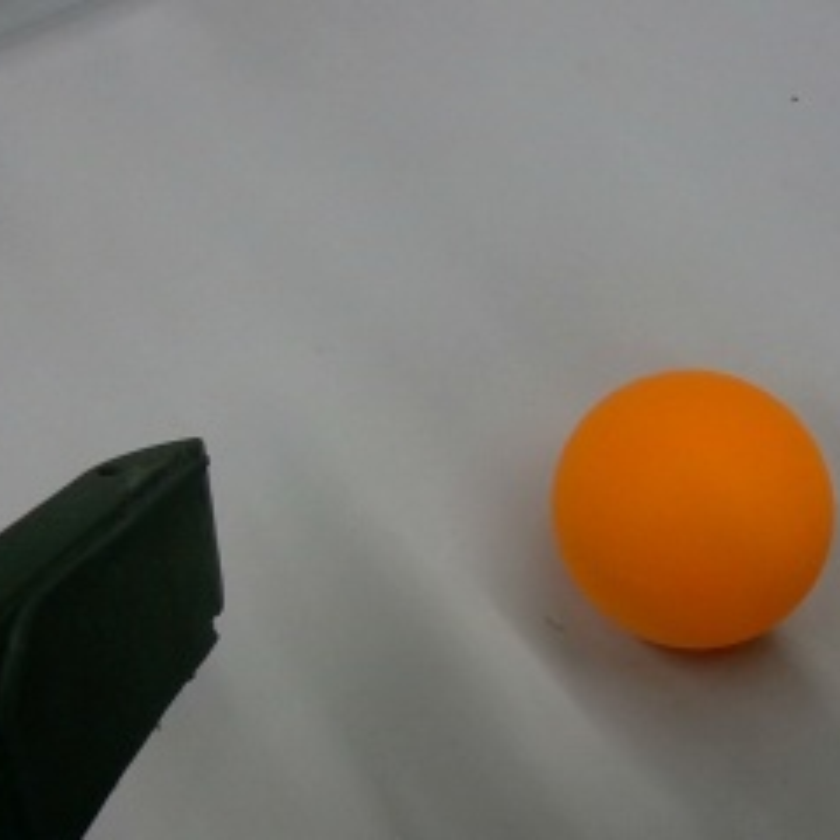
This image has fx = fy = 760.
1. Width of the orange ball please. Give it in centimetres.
3.8
